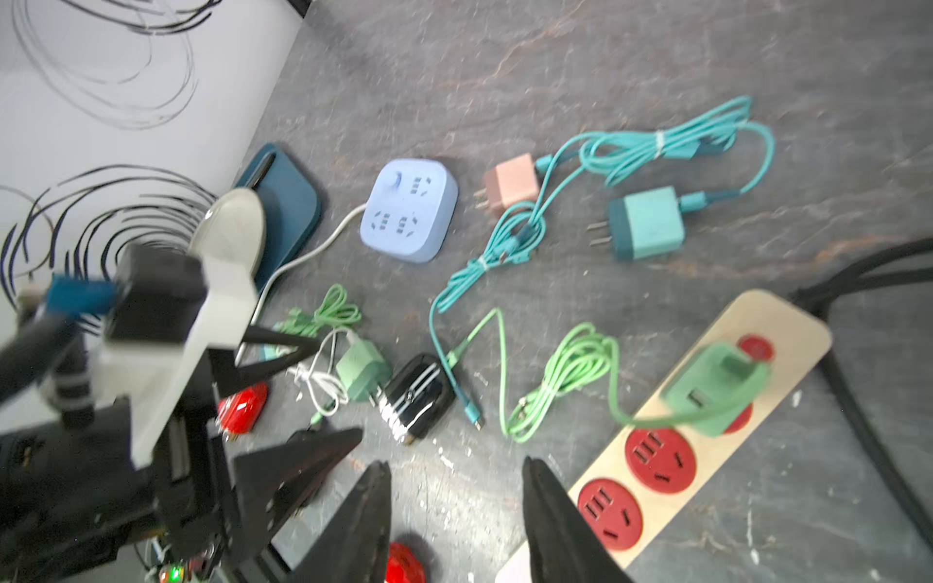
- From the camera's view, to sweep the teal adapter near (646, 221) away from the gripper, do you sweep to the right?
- yes
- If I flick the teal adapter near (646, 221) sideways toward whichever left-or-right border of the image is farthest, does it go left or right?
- left
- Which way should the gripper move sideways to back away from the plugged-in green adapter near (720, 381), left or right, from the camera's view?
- left
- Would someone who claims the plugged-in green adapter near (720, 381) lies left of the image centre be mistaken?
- yes
